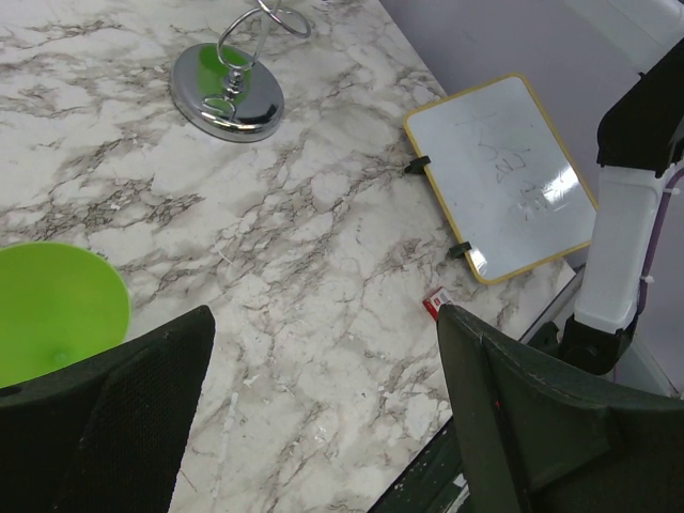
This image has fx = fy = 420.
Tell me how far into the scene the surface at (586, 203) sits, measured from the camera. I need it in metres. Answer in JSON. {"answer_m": 0.620}
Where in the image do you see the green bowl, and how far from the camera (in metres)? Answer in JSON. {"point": [55, 310], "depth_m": 0.284}
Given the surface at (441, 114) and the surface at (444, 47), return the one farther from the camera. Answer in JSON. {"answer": "surface at (444, 47)"}
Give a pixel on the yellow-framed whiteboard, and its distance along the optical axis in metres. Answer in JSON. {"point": [501, 175], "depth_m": 0.636}
